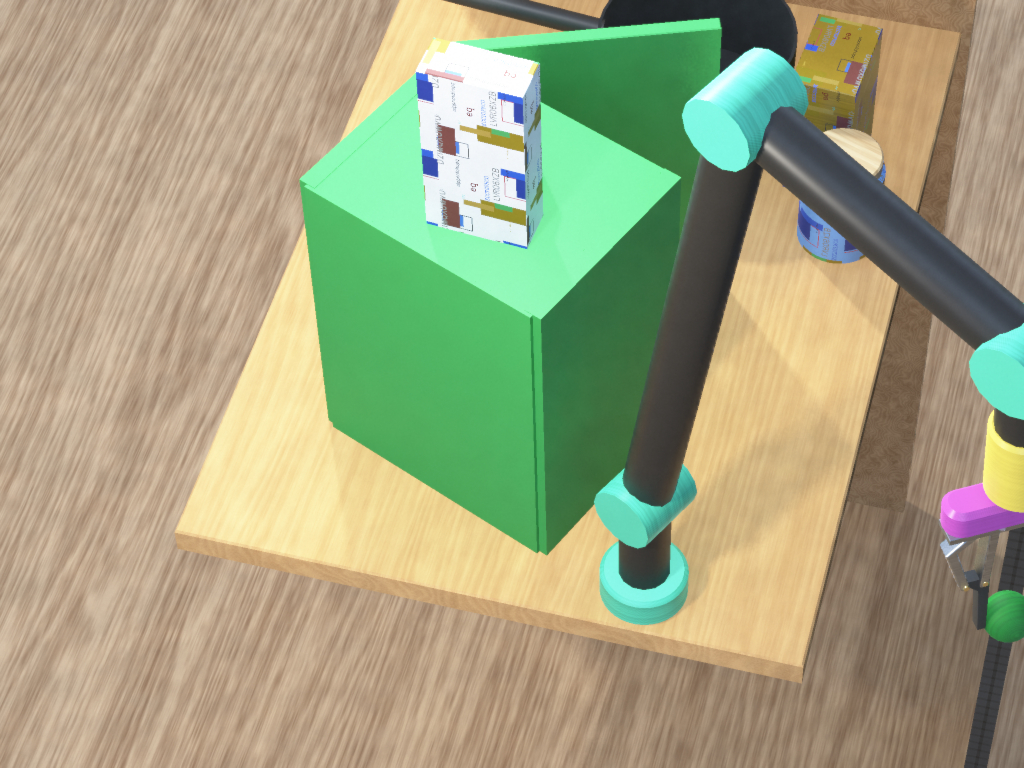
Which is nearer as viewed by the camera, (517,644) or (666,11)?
(666,11)

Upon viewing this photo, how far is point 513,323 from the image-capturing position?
2.38 metres

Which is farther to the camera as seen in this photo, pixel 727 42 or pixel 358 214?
pixel 727 42

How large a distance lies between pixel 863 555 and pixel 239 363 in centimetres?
87.8

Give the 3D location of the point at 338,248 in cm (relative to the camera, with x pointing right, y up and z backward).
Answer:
(-15.0, 11.7, -248.4)

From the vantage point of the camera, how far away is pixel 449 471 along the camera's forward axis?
262.3cm

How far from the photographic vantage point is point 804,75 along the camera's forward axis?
9.105ft

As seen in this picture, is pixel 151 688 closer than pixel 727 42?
No

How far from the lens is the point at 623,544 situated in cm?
251.1

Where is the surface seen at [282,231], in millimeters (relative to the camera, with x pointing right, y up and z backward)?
(-321, 213, -4015)

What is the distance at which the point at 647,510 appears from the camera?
2443mm

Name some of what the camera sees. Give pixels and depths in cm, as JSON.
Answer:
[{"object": "box", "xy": [481, 142], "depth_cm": 231.6}]

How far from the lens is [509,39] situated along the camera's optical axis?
2555 mm

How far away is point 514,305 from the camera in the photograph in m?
2.36

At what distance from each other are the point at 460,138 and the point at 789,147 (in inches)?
15.96

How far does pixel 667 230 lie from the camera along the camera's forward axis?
2.48m

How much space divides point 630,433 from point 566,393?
18.3 centimetres

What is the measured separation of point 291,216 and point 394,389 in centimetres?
147.9
